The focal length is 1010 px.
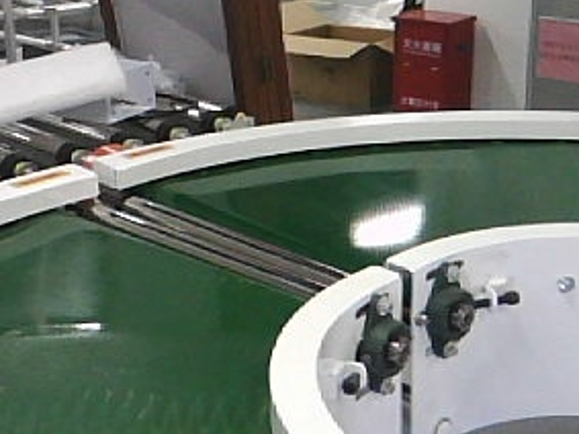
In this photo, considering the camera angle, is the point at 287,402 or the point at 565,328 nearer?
the point at 287,402

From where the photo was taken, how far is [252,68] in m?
1.96

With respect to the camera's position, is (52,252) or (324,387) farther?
(52,252)

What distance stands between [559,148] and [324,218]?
0.46m

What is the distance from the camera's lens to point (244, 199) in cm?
135.3

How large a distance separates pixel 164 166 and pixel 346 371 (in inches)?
23.19

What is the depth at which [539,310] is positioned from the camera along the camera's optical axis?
1.11 meters

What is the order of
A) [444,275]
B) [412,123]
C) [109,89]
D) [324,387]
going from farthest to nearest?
[109,89], [412,123], [444,275], [324,387]

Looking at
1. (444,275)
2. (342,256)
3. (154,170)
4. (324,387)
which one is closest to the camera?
(324,387)

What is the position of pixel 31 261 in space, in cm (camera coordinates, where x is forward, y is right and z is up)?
(115.1, -29.4, -5.0)

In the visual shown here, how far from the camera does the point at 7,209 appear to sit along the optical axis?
1.25 m

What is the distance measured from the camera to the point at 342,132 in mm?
1571

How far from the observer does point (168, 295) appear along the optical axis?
1059 mm

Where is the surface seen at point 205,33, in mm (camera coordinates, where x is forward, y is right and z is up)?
(1994, -168, 364)

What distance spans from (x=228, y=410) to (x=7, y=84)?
107.8 cm

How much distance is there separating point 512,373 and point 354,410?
0.26 meters

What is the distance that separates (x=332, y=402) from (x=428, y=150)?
2.451 ft

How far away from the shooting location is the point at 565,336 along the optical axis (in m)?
1.12

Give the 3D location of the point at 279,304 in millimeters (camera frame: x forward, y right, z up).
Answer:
(1035, -11, -90)

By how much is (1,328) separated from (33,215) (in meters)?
0.33

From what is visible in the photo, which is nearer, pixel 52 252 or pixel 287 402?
pixel 287 402

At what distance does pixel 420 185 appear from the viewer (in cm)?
140.2

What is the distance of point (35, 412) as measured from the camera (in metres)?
0.84
